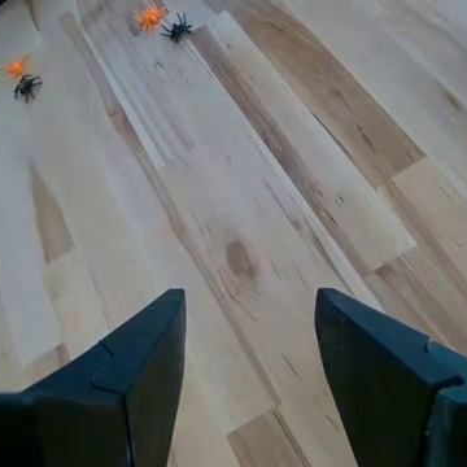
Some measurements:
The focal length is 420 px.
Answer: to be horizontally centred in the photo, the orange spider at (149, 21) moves right.
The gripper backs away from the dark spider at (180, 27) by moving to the right.
